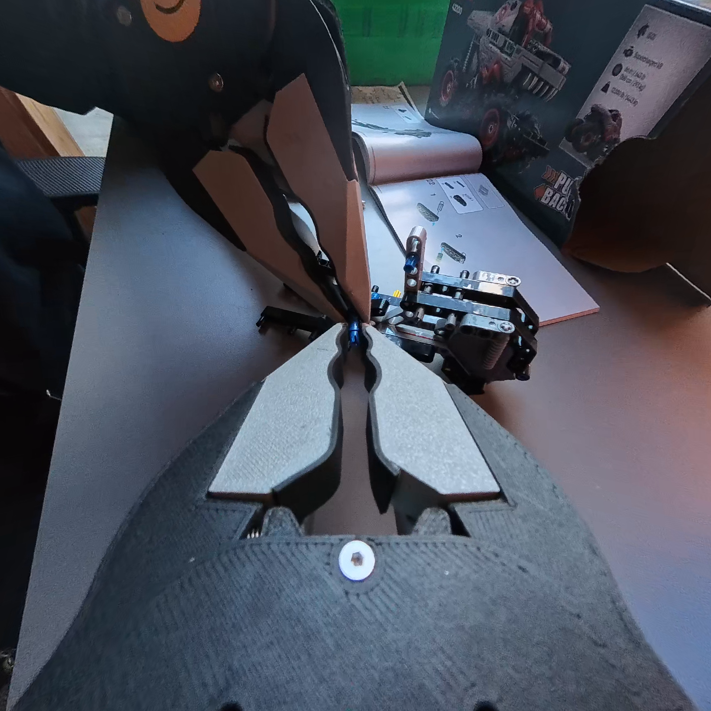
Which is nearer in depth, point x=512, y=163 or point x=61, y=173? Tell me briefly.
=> Point x=512, y=163, it seems.
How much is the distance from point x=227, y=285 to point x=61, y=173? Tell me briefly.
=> Roughly 38.0 centimeters in a straight line.
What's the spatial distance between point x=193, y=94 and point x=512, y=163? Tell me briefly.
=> Straight line: 28.5 centimeters.
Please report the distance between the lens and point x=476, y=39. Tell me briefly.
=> Around 28.5 centimeters.
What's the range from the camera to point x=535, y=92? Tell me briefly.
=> 25.0 centimeters, roughly.
